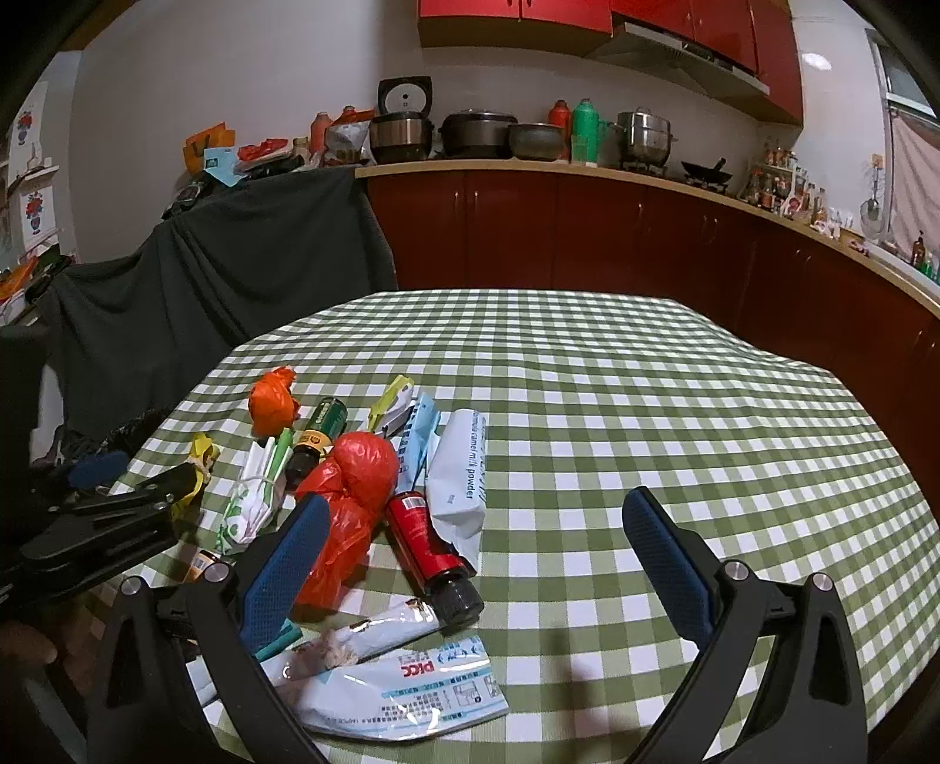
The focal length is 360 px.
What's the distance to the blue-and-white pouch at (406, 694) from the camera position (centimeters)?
about 9.9 cm

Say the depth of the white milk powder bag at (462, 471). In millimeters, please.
about 183 mm

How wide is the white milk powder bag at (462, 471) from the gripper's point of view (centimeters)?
about 3.0 cm

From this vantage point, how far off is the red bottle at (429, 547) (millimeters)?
about 151 mm

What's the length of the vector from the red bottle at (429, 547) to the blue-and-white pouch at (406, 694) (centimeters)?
about 6.8 cm

